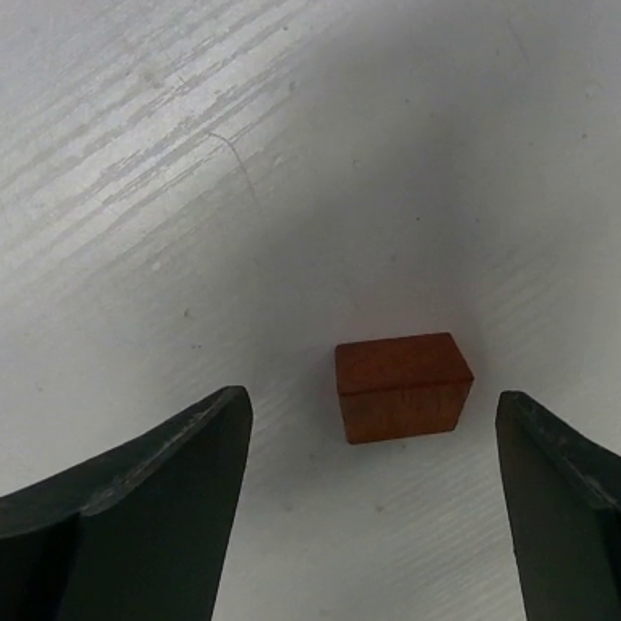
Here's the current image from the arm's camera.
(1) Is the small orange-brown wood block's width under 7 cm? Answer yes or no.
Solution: yes
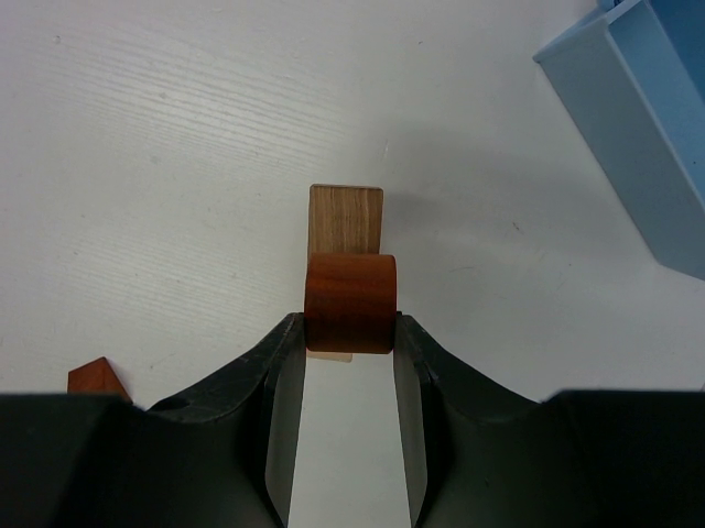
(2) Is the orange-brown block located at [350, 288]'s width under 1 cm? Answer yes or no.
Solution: no
